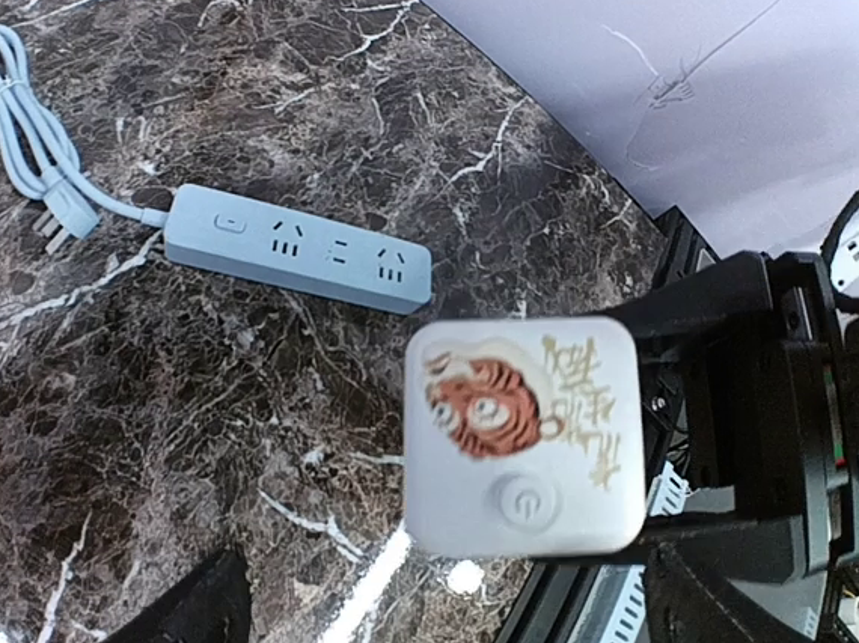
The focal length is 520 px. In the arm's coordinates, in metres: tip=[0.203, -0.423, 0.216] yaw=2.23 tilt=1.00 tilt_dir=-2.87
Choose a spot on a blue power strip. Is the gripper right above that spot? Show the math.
Blue power strip: pixel (297, 246)
Spot straight below the gripper: (265, 555)
Error right in the image ≈ -0.006 m (measured in the arm's xy plane; from this camera angle, the point appears right of the landing spot)
Error up in the image ≈ 0.178 m
Image right, in the arm's axes = (cos(yaw), sin(yaw)) = (cos(2.23), sin(2.23)) = (-0.612, 0.790)
Image up, in the arm's axes = (-sin(yaw), cos(yaw)) = (-0.790, -0.612)
Move = error right × image right + error up × image up = -0.006 × (-0.612, 0.790) + 0.178 × (-0.790, -0.612) = (-0.137, -0.114) m
Target = tip + move = (0.203, -0.423) + (-0.137, -0.114) = (0.066, -0.537) m
Length of the move = √((-0.137)² + (-0.114)²) = 0.178 m
Lined up (within 0.02 m)? 0.178 ≥ 0.02, so no
